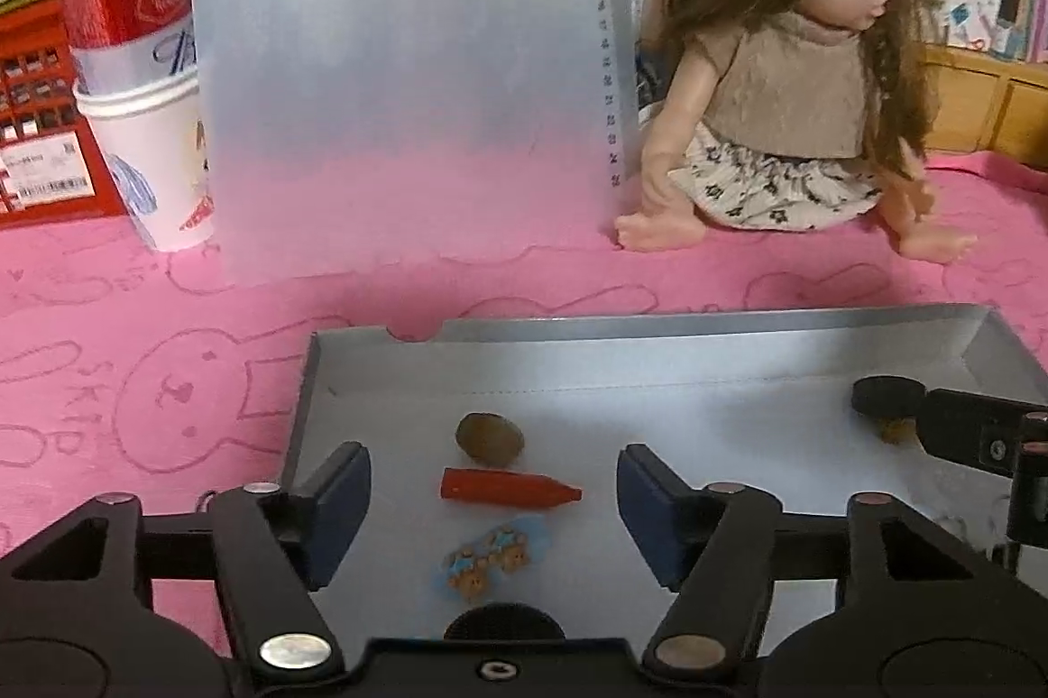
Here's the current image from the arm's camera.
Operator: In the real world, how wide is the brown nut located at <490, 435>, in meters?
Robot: I'd estimate 0.024 m.
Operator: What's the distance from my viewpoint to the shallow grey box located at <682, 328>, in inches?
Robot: It's 10.0 in away.
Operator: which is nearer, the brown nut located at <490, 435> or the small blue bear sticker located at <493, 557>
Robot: It's the small blue bear sticker.
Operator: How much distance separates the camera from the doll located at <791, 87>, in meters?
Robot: Close to 0.334 m.
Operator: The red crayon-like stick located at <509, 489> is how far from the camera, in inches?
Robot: The depth is 8.5 in.
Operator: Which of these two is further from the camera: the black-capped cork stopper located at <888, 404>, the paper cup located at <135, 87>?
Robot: It's the paper cup.
